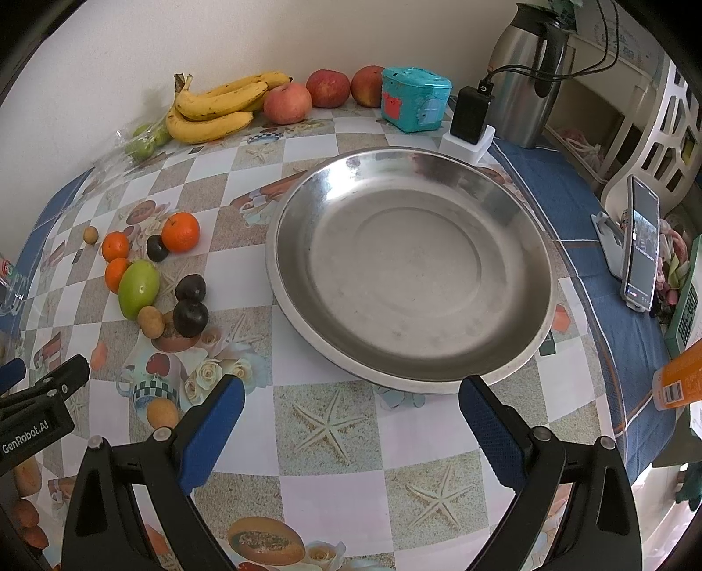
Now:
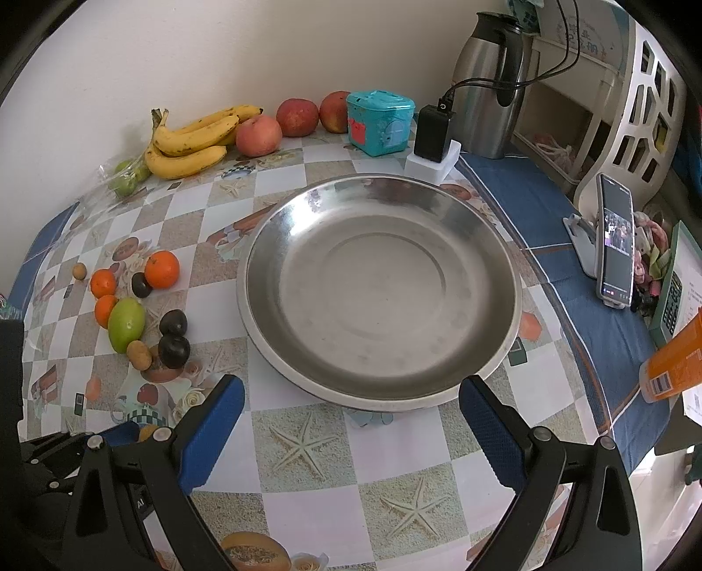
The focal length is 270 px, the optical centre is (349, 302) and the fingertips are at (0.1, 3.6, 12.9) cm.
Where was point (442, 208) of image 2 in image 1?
[481, 190]
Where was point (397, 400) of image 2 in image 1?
[430, 381]
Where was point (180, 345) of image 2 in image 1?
[198, 311]
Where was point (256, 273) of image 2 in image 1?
[286, 238]
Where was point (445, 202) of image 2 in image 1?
[484, 184]
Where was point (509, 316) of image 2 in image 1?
[544, 305]
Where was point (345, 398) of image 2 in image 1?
[378, 375]
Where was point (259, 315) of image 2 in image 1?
[288, 281]
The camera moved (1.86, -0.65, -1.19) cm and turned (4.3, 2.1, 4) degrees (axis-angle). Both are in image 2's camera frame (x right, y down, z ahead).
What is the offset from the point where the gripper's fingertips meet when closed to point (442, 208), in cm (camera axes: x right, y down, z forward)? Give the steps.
In image 1: (481, 190)
Lens distortion: too large to triangulate
Depth ≈ 25.7 cm
Right of the camera ≈ 9.6 cm
Down from the camera ≈ -9.7 cm
From the fingertips = (right, down, depth) − fingertips = (9.6, -9.7, 25.7) − (0.1, 3.6, 12.9) = (9.5, -13.3, 12.8) cm
Between the fingers? no
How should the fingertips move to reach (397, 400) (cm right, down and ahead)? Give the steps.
In image 1: (430, 381)
Lens distortion: too large to triangulate
Depth ≈ 15.0 cm
Right of the camera ≈ 2.8 cm
Down from the camera ≈ 5.8 cm
From the fingertips = (right, down, depth) − fingertips = (2.8, 5.8, 15.0) − (0.1, 3.6, 12.9) = (2.7, 2.2, 2.1) cm
Between the fingers? no
